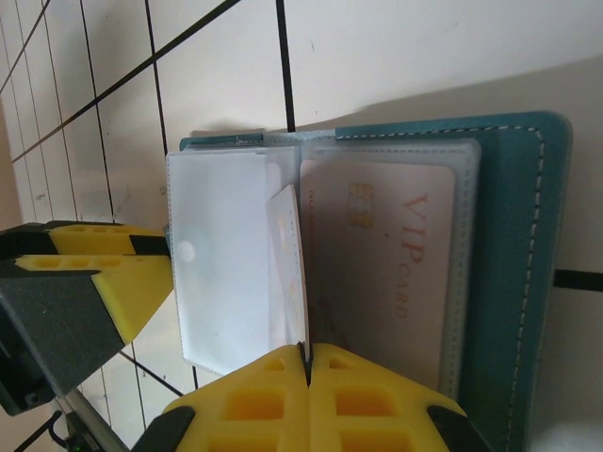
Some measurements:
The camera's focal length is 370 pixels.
Input: Distance of the pale card seen at (x=285, y=268) from the lens?
Output: 103 millimetres
Input: the pinkish VIP card seen at (x=395, y=273) or the spot at (x=238, y=271) nearer to camera
Output: the pinkish VIP card seen at (x=395, y=273)
Input: In this photo, does the spot at (x=224, y=308) lie less than 200 millimetres from the point the shot was taken from?
Output: yes
Input: How far apart are the spot at (x=333, y=219) and the pale card seen at (x=285, y=268) in real space, point to point?
Output: 19 millimetres
Input: Let me know whether the spot at (x=431, y=310) is farther from the camera than 60 millimetres.
Output: yes
Input: From the camera, how far is the spot at (x=585, y=197)?
Output: 76 millimetres
